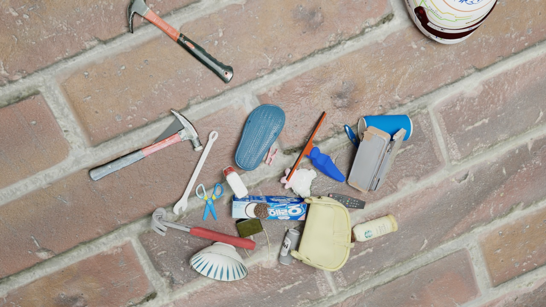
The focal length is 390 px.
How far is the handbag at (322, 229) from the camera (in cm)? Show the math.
Opposite edges: (335, 199), (316, 268)
Actual size across the line of sight ≈ 21.5 cm
Apparent size = √((335 − 316)² + (268 − 199)²) = 72 px
Depth = focal length × actual size ÷ apparent size = 390 × 21.5 ÷ 72 = 116.5 cm
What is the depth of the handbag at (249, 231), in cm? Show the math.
Opposite edges: (248, 219), (263, 267)
Actual size across the line of sight ≈ 15.9 cm
Apparent size = √((263 − 248)² + (267 − 219)²) = 50 px
Depth = focal length × actual size ÷ apparent size = 390 × 15.9 ÷ 50 = 124.0 cm
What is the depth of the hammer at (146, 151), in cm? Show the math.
Opposite edges: (88, 171), (200, 139)
Actual size across the line of sight ≈ 33.2 cm
Apparent size = √((200 − 88)² + (171 − 139)²) = 116 px
Depth = focal length × actual size ÷ apparent size = 390 × 33.2 ÷ 116 = 111.6 cm
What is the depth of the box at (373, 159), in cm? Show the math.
Opposite edges: (384, 131), (361, 191)
Actual size across the line of sight ≈ 19.2 cm
Apparent size = √((384 − 361)² + (191 − 131)²) = 64 px
Depth = focal length × actual size ÷ apparent size = 390 × 19.2 ÷ 64 = 117.0 cm
